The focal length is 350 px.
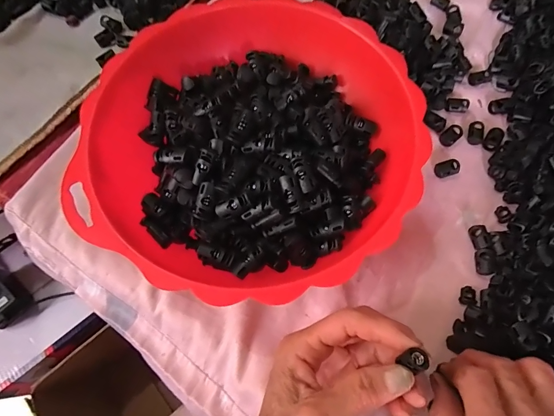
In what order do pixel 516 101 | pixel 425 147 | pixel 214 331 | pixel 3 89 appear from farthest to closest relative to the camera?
1. pixel 3 89
2. pixel 516 101
3. pixel 214 331
4. pixel 425 147

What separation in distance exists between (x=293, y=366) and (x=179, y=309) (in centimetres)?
11.5

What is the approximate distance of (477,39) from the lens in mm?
362

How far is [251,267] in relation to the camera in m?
0.250

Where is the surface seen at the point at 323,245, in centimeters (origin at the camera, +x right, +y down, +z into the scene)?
(3.5, 2.8, 26.0)

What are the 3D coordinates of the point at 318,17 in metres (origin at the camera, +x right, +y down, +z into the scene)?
(0.035, -0.156, 0.300)

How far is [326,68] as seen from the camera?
324mm

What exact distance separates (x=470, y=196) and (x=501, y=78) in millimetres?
130

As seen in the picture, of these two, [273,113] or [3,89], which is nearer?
[273,113]

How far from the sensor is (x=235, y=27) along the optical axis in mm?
320

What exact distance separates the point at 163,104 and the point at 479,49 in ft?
1.023

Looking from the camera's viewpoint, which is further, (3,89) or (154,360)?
(3,89)

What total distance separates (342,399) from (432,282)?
135 mm

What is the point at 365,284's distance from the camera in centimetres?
27.7

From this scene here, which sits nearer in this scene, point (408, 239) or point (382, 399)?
point (382, 399)

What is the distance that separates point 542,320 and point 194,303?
0.258 meters

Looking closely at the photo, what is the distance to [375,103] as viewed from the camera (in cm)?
30.1

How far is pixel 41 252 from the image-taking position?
0.320m

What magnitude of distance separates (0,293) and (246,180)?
0.555 metres

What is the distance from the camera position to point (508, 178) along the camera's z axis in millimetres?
293

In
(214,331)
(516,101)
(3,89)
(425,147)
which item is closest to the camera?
(425,147)

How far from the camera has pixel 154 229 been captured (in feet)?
0.866

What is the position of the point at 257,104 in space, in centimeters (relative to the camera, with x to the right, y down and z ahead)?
(-1.4, -8.0, 28.3)
